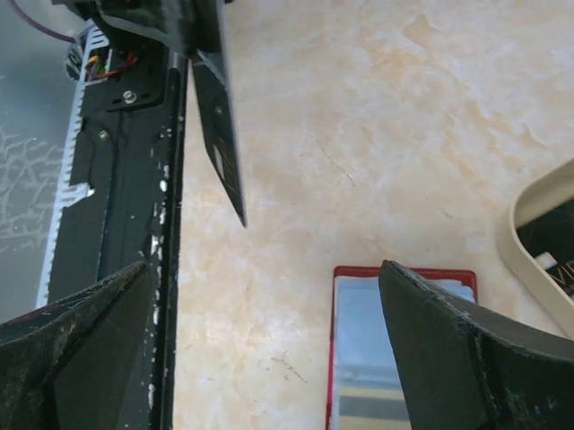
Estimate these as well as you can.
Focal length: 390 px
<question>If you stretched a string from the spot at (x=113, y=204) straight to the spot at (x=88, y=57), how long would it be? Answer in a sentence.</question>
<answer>The estimated distance from the spot at (x=88, y=57) to the spot at (x=113, y=204) is 21.4 cm.</answer>
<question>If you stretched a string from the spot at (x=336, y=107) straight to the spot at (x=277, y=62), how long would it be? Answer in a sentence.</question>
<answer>The estimated distance from the spot at (x=277, y=62) to the spot at (x=336, y=107) is 8.8 cm.</answer>
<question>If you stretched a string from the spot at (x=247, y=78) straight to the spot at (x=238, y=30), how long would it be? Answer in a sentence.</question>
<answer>The estimated distance from the spot at (x=238, y=30) to the spot at (x=247, y=78) is 7.2 cm.</answer>
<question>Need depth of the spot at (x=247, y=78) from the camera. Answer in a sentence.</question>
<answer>The spot at (x=247, y=78) lies at roughly 40.5 cm from the camera.</answer>
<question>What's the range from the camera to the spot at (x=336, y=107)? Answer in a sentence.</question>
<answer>The depth of the spot at (x=336, y=107) is 36.7 cm.</answer>
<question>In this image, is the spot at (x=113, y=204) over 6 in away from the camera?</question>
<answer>yes</answer>
